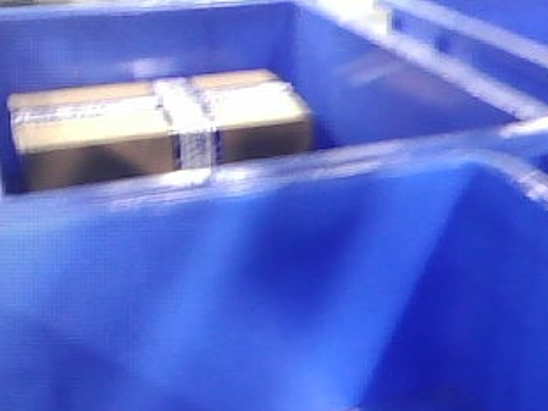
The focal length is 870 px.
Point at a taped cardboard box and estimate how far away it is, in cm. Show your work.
Pixel: (95, 134)
Opposite edges: (15, 143), (306, 107)
Span in the image = sqrt((306 - 15)**2 + (143 - 107)**2) = 293 px
Actual span ~ 25.0 cm
Distance from the camera = focal length * actual span / span in the image = 870 * 25.0 / 293 = 74.2 cm
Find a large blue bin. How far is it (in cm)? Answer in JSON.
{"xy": [373, 90], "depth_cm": 73.6}
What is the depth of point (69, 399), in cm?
44.3
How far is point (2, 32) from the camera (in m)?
0.784
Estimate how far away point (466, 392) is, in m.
0.530
